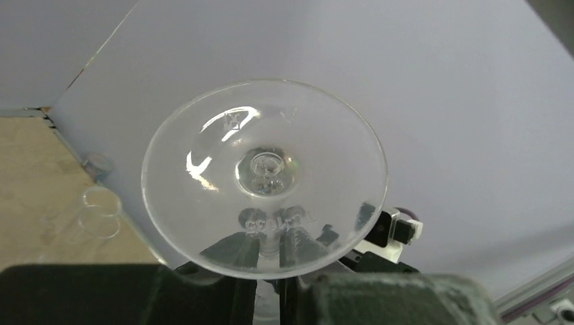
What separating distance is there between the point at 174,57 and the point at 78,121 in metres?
0.32

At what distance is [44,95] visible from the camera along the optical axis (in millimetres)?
700

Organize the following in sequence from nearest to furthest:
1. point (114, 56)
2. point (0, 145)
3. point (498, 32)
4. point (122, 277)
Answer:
point (122, 277) < point (498, 32) < point (0, 145) < point (114, 56)

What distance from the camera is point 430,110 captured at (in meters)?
0.57

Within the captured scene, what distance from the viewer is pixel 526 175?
1.830 feet

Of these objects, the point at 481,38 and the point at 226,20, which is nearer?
the point at 481,38

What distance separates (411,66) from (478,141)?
0.20 m

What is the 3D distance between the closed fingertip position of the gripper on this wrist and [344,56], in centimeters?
52.2

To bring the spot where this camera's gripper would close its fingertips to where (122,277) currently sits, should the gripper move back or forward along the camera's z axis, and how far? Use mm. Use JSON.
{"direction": "back", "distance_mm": 115}

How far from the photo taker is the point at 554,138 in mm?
538

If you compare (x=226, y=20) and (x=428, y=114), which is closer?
(x=428, y=114)

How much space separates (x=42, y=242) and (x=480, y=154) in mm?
836

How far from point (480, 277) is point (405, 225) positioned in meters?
0.45

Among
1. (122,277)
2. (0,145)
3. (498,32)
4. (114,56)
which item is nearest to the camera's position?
(122,277)

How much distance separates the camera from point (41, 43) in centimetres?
58.7

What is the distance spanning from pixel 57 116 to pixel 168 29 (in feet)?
1.27

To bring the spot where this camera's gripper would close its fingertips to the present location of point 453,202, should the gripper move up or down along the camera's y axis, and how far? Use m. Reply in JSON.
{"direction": "down", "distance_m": 0.051}

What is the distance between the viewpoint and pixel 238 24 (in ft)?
2.06

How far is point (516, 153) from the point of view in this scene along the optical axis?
555 millimetres

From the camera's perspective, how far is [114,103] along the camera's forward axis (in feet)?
2.36

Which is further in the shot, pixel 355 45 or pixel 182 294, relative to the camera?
pixel 355 45

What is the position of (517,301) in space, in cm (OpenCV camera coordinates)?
(45.9, 27.6, 58.3)

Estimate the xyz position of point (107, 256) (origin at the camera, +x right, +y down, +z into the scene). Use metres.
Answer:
(-0.379, 0.188, 0.593)

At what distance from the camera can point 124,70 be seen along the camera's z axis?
0.70 m

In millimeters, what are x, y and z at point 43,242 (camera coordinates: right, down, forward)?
(-446, 138, 517)

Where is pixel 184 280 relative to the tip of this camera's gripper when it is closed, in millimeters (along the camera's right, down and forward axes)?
(-6, -10, -112)

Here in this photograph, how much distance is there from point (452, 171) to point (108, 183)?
820 millimetres
